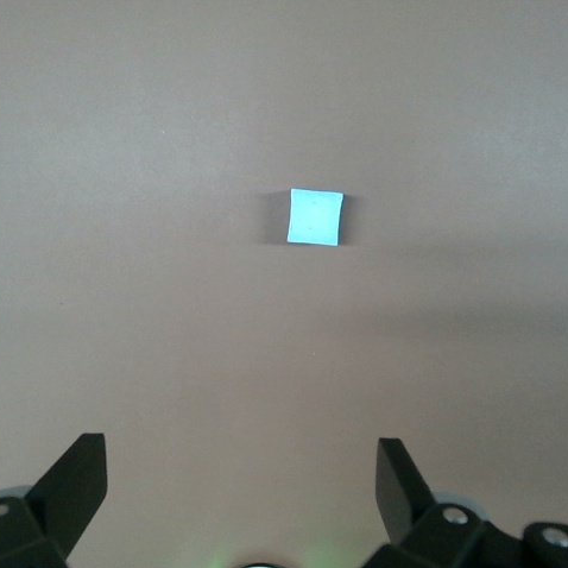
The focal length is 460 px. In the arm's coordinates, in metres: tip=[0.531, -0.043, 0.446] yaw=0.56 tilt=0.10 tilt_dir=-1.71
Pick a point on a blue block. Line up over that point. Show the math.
Blue block: at (316, 208)
Where the gripper would land: (285, 281)
Gap right in the picture ~ 0.040 m
Gap up in the picture ~ 0.093 m
Picture right, in the arm's axes = (cos(yaw), sin(yaw)) = (cos(0.56), sin(0.56)) = (0.847, 0.531)
Picture up, in the arm's axes = (-sin(yaw), cos(yaw)) = (-0.531, 0.847)
Move = gap right * picture right + gap up * picture up = 0.040 * (0.847, 0.531) + 0.093 * (-0.531, 0.847) = (-0.016, 0.100) m
Target = tip + move = (0.531, -0.043) + (-0.016, 0.100) = (0.515, 0.057) m
Length of the move = sqrt((-0.016)**2 + 0.100**2) = 0.101 m
Lined up to begin with (within 0.02 m)? 0.101 >= 0.02, so no
